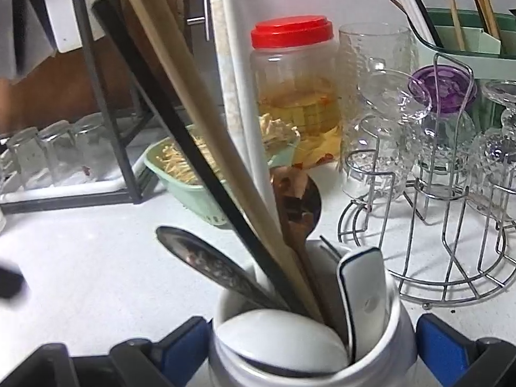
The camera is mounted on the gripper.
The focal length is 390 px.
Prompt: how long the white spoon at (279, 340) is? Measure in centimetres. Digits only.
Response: 3.8

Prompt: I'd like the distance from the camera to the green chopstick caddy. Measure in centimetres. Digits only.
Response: 36.1

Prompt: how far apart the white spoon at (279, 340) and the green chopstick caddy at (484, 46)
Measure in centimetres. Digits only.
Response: 39.5

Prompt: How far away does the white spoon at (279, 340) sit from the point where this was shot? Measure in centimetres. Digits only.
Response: 10.7

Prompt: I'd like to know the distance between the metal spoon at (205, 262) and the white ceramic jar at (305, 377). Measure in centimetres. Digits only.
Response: 4.5

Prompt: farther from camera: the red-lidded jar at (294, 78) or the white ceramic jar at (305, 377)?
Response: red-lidded jar

